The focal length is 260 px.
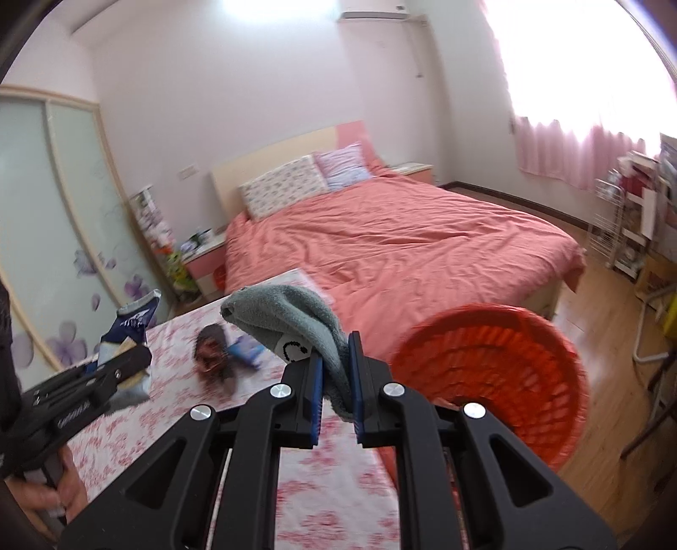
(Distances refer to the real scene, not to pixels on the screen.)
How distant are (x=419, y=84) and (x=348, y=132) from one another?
113.8 centimetres

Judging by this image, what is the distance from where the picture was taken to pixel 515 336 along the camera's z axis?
309 millimetres

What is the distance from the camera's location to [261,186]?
1987 mm

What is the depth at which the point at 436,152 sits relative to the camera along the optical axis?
104.80 inches

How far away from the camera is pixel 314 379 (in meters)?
0.088

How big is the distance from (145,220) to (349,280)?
6.337 ft

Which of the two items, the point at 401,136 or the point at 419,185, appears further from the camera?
the point at 401,136

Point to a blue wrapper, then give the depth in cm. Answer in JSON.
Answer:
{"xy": [246, 351], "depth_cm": 35.1}

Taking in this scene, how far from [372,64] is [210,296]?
9.023 feet

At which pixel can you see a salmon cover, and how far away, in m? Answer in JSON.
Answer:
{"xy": [402, 241], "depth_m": 1.104}

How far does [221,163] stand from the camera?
1.996m

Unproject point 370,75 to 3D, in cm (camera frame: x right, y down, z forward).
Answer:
(34.0, -202.8, 205.1)

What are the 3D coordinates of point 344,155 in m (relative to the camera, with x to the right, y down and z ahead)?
(0.062, -1.083, 2.162)

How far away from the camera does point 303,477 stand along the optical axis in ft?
0.653

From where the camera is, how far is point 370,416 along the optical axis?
7.2 centimetres

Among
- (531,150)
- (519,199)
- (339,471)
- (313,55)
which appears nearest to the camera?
(339,471)

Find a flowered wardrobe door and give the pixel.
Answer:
[64,212]

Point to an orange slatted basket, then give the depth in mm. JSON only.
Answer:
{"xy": [508, 360], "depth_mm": 331}

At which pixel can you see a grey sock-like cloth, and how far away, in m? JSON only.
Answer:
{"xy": [296, 322], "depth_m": 0.112}

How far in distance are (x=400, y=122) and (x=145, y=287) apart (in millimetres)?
2938

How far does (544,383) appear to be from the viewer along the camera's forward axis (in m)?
0.256

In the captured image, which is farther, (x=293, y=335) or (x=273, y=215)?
(x=273, y=215)
